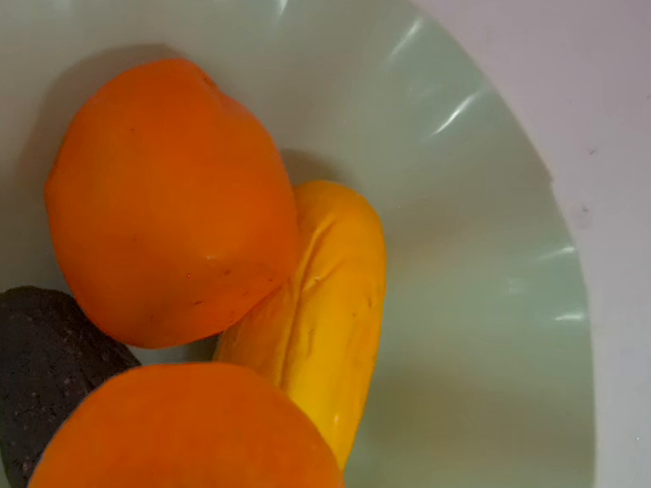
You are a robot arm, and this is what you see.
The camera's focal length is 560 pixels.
From where this photo was taken, how far away is the spot at 7,88? I need it in inches. Reply in plain English.
=> I'd estimate 5.6 in.
Would you say the smaller orange at 187,482 is behind the dark bumpy avocado at 39,369, depth-wise, from the camera's view?
=> No.
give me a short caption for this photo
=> Colorful fruit-like objects in a pale green bowl
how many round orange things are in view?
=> There are two round orange things.
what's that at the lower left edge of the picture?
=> a dark, rough-surfaced object, maybe an avocado
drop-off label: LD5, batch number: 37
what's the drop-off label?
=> The drop-off label is LD5.
Determine whether the spot at 92,168 is positioned at a distance of less than 2.5 in from the camera.
=> No.
